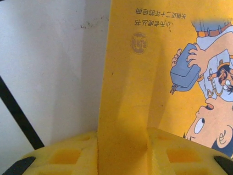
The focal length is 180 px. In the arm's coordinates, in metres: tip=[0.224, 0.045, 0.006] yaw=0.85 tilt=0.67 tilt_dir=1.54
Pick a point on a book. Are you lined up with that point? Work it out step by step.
Book: pixel (180, 51)
Spot straight below the gripper: (122, 137)
Gap right in the picture ≈ 0.027 m
Gap up in the picture ≈ 0.044 m
Picture right, in the arm's axes = (cos(yaw), sin(yaw)) = (cos(0.85), sin(0.85)) = (0.660, 0.751)
Picture up, in the arm's axes = (-sin(yaw), cos(yaw)) = (-0.751, 0.660)
Move = gap right × picture right + gap up × picture up = 0.027 × (0.660, 0.751) + 0.044 × (-0.751, 0.660) = (-0.015, 0.049) m
Goal = tip + move = (0.224, 0.045) + (-0.015, 0.049) = (0.209, 0.094) m
Distance to move = √((-0.015)² + 0.049²) = 0.051 m
Lined up (within 0.02 m)? 0.051 ≥ 0.02, so no
